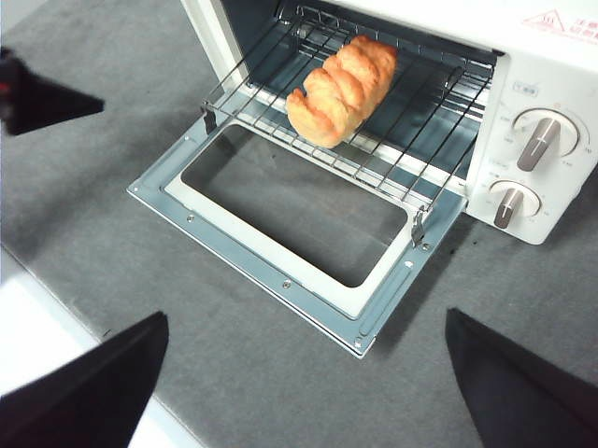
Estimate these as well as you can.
For the red warning sticker seen at (x=551, y=22) to get to the bread seen at (x=346, y=89), it must be dragged across the image to the left.
The oven seen at (x=331, y=252) sits, compared with the red warning sticker seen at (x=551, y=22), to the left in the photo.
the depth move for the red warning sticker seen at (x=551, y=22) to reach the oven seen at (x=331, y=252), relative to the camera, is farther
toward the red warning sticker seen at (x=551, y=22), the camera-relative depth direction for the bread seen at (x=346, y=89): closer
Looking at the image, the red warning sticker seen at (x=551, y=22) is positioned relative to the oven seen at (x=331, y=252) in this vertical direction: up.
Toward the oven seen at (x=331, y=252), the bread seen at (x=346, y=89) must move in the image in this vertical direction: down.
